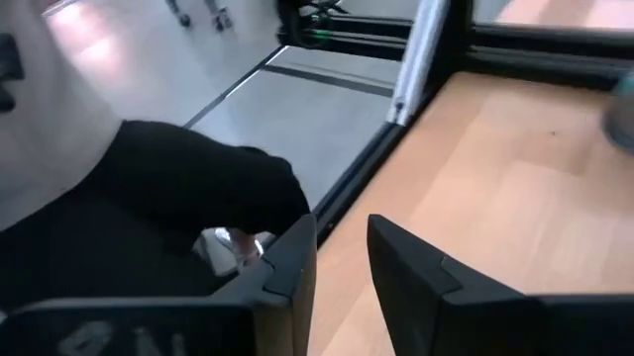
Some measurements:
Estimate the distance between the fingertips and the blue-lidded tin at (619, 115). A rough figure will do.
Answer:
276 millimetres
